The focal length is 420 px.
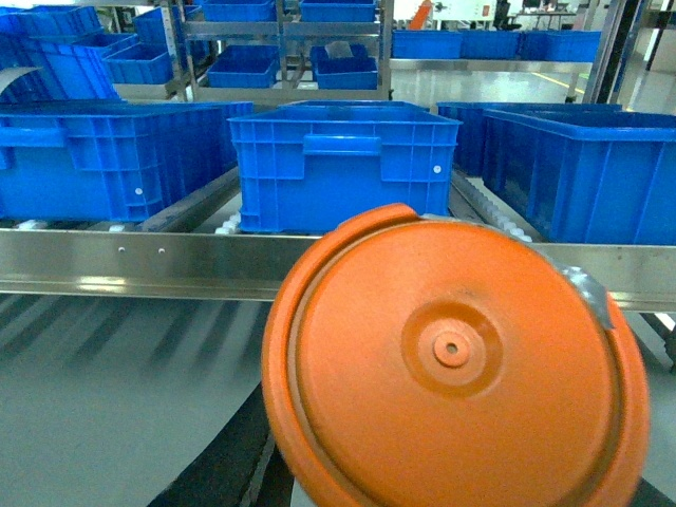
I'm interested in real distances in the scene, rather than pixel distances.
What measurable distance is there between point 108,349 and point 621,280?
3.260ft

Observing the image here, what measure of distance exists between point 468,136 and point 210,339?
2.497 feet

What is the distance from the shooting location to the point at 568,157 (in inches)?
22.06

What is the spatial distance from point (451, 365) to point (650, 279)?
661 millimetres

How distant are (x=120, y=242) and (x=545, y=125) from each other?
0.617m

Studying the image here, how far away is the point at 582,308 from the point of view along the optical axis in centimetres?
7.0

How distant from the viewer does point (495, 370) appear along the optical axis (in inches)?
2.84

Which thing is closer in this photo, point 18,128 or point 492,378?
point 492,378

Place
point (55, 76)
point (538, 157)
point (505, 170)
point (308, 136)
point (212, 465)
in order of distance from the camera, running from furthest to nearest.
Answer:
point (55, 76), point (505, 170), point (538, 157), point (308, 136), point (212, 465)

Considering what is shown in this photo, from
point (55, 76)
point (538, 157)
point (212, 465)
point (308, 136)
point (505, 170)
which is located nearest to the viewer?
point (212, 465)

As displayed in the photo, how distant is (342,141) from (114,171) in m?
0.352

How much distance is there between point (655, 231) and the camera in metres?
0.589

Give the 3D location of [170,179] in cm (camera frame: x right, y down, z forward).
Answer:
(-30.2, -14.6, 73.0)

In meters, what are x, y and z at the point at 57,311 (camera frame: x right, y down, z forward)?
(-0.724, 0.120, 1.063)

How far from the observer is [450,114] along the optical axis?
1.078 m

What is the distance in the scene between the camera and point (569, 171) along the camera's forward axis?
566 mm

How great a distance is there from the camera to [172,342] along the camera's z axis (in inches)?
37.90

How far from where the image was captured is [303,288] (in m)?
0.070

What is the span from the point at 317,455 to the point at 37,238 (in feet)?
2.198

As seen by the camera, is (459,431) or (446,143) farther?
(446,143)

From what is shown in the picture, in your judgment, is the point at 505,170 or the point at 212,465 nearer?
the point at 212,465

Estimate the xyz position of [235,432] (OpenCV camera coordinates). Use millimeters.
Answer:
(-18, 28, 70)

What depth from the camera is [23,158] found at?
2.065 ft
